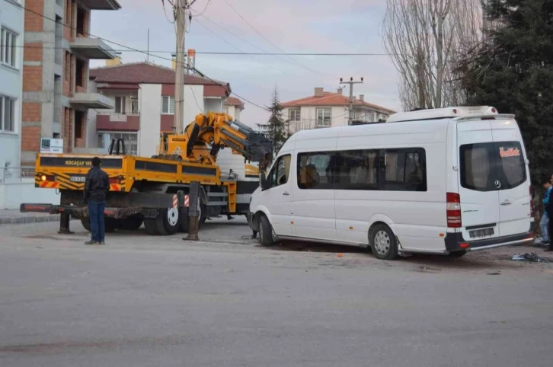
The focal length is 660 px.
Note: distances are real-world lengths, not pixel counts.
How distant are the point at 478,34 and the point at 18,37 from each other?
71.7 ft

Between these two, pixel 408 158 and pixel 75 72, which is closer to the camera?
pixel 408 158

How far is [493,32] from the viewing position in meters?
16.8

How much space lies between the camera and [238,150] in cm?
1886

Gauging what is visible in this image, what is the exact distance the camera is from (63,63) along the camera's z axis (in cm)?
3756

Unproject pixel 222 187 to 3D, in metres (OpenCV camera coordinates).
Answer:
(-1.60, 0.12, 19.73)

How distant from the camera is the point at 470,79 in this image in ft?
55.7

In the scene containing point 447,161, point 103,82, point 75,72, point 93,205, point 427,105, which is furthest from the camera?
point 103,82

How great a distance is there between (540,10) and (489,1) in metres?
1.81

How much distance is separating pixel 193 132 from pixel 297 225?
6.43 metres

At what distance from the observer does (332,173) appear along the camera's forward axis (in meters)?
13.5

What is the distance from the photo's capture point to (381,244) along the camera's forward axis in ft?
41.1

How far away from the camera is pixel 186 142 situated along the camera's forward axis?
19.6 metres

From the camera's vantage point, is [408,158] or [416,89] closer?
[408,158]

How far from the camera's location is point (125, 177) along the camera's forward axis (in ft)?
49.6

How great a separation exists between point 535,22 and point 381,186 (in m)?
6.67

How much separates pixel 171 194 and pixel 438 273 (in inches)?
302

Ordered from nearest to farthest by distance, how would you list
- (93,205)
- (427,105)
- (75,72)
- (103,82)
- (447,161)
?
(447,161) → (93,205) → (427,105) → (75,72) → (103,82)

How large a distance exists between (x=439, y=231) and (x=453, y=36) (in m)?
15.4

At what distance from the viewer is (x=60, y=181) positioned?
15820mm

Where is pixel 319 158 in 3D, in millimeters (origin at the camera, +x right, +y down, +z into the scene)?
(903, -519, 13898)

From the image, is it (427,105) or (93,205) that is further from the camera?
(427,105)

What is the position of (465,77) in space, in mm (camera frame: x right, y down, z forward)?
(4928, -2767, 17250)
